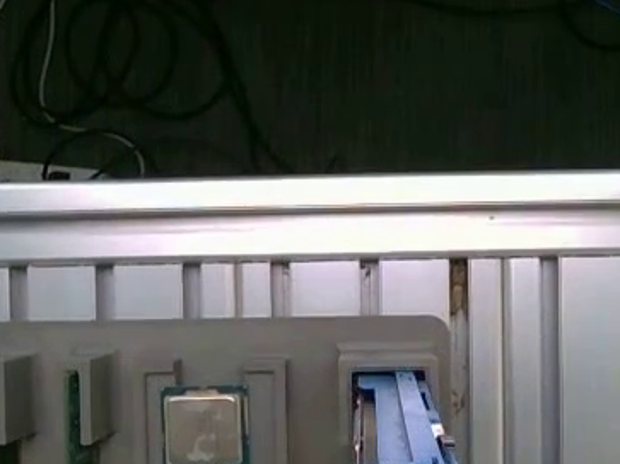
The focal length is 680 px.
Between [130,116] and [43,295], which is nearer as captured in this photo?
[43,295]

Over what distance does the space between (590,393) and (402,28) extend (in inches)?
37.60

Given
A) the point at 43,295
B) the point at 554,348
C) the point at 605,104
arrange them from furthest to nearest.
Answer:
1. the point at 605,104
2. the point at 43,295
3. the point at 554,348

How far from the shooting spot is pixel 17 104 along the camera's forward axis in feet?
3.984

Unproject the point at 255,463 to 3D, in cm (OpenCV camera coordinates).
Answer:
(-2.3, 9.9, 28.3)

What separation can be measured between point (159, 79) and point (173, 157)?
0.445ft

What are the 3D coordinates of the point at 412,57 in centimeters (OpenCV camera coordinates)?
(17.3, -29.0, 114.5)

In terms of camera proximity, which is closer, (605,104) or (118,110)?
(605,104)

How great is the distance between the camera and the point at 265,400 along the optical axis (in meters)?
0.285

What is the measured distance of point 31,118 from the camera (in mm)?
1209

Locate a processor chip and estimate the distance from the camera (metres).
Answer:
(205, 432), 0.283 metres

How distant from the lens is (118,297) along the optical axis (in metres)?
0.311

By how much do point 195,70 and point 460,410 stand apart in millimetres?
987

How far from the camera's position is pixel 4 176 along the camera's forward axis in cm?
116.9

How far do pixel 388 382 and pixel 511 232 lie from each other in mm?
98

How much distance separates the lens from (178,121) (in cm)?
117.8

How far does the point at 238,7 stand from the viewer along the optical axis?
1.181 meters

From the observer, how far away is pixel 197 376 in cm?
29.4
